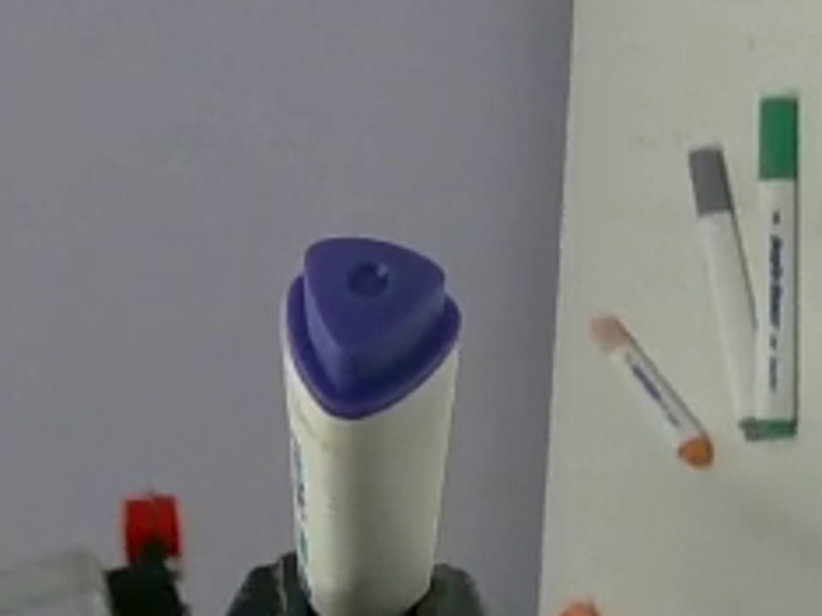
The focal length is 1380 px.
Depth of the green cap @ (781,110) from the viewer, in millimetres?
495 mm
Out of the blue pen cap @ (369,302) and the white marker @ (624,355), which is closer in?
the blue pen cap
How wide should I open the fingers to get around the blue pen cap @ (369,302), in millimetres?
14 mm
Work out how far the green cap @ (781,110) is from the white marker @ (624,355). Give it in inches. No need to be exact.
7 in
